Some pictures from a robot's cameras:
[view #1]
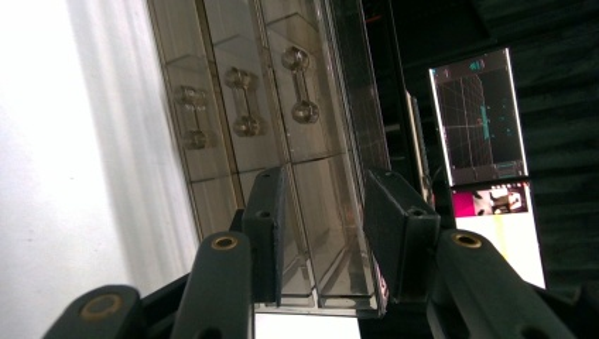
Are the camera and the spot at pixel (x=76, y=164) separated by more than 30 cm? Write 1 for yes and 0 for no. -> 0
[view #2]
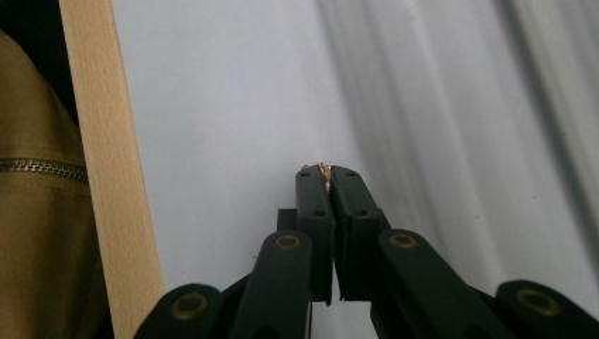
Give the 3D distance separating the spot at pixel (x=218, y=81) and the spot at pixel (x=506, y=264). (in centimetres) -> 13.0 cm.
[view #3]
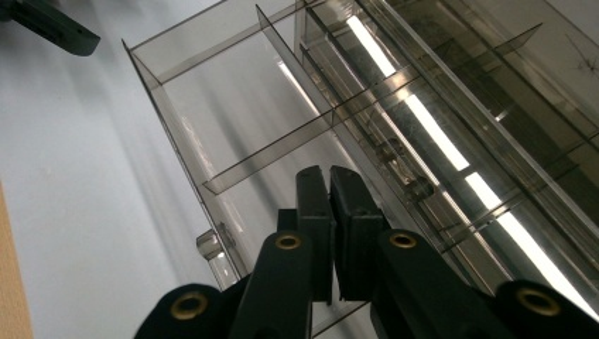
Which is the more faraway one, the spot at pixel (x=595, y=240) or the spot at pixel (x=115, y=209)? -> The spot at pixel (x=115, y=209).
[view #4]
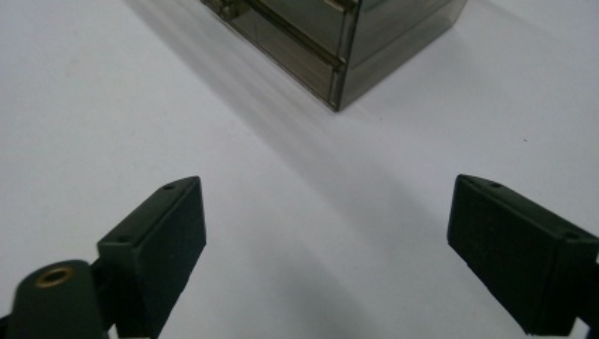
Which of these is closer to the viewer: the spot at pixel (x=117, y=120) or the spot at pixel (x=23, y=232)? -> The spot at pixel (x=23, y=232).
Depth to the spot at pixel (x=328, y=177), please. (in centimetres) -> 17.7 cm.
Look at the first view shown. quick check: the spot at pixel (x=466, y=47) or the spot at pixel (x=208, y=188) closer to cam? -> The spot at pixel (x=208, y=188).
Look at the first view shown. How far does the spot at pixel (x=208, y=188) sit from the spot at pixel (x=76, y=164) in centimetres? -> 6.6 cm.
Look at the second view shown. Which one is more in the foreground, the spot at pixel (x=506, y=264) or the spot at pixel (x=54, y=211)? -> The spot at pixel (x=506, y=264).
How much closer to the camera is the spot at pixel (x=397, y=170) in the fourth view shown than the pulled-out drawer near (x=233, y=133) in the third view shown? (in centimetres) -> 4.4 cm.
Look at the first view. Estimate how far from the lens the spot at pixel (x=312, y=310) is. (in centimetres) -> 16.5 cm.
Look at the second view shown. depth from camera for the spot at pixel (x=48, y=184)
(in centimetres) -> 16.1 cm.
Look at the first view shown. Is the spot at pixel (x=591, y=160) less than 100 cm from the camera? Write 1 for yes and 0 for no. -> 0
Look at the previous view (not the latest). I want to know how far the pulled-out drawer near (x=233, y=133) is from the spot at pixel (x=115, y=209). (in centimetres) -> 9.4 cm.
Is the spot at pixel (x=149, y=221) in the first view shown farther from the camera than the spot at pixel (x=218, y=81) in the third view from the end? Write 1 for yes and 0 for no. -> 1
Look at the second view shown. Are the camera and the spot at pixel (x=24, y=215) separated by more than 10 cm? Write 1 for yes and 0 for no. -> 1
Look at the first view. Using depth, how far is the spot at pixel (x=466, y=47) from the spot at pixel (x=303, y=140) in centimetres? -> 137.8 cm.
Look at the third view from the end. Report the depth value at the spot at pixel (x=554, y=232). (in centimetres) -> 11.4 cm.
